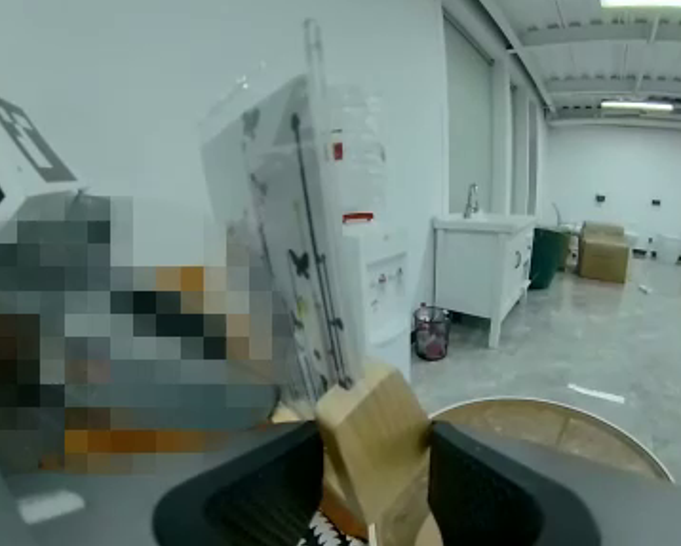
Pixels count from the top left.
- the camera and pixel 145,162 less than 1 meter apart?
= yes
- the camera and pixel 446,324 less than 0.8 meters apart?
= no
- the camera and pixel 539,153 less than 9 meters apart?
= yes
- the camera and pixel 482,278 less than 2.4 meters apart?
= yes
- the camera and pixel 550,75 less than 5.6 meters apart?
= yes
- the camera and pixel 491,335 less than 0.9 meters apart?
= no
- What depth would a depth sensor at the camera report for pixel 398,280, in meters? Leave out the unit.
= 1.03
